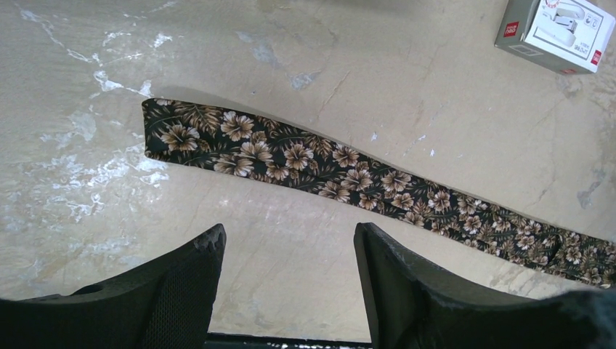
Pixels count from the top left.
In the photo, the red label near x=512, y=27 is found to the right of the gripper.
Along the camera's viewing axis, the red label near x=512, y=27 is 0.292m out.
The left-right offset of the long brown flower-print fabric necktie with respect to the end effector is 0.067m to the left.
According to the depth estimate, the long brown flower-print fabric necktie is 0.239m from the camera.
